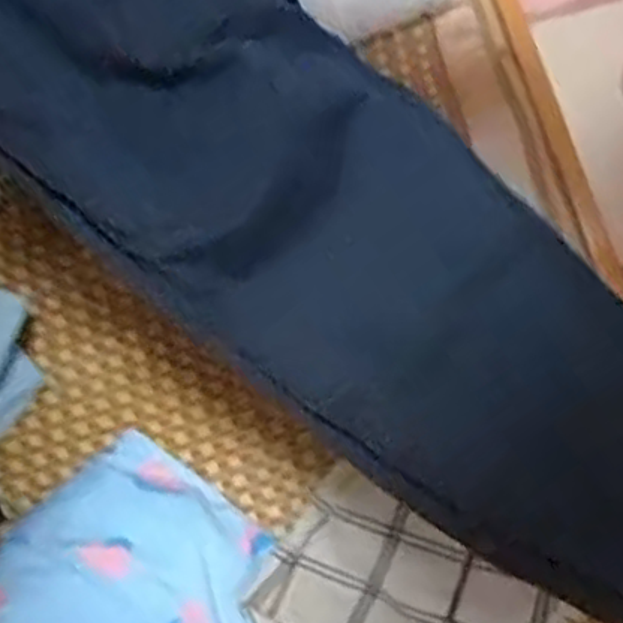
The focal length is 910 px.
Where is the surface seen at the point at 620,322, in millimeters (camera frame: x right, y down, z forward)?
(166, 6, 470)

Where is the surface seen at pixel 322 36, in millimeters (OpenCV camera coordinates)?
(8, -145, 503)

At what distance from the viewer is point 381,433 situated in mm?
467

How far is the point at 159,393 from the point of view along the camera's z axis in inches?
28.71

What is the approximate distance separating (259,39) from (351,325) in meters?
0.15

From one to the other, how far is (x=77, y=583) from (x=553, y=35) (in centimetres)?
94.7

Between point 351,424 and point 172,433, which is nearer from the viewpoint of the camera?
point 351,424

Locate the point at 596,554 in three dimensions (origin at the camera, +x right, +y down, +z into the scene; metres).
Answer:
(0.148, 0.126, 0.446)

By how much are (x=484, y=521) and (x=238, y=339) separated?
157 millimetres

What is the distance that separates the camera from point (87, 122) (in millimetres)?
490

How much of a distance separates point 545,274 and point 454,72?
0.38 meters

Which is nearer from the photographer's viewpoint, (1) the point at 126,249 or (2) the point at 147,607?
(1) the point at 126,249

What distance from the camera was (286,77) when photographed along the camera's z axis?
492 millimetres

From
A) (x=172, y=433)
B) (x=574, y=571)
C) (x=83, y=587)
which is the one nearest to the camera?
(x=574, y=571)

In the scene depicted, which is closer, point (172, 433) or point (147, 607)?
point (147, 607)

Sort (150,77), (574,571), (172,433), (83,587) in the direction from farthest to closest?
(172,433)
(83,587)
(150,77)
(574,571)

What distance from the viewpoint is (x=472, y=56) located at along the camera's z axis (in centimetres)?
80.8

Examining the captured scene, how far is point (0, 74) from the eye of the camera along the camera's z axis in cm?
49.2

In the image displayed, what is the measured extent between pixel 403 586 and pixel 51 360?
33.2cm

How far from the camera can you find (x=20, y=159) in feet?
1.62

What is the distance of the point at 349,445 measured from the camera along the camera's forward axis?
0.47 meters

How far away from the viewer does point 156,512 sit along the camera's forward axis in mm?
660

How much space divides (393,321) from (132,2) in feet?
0.68
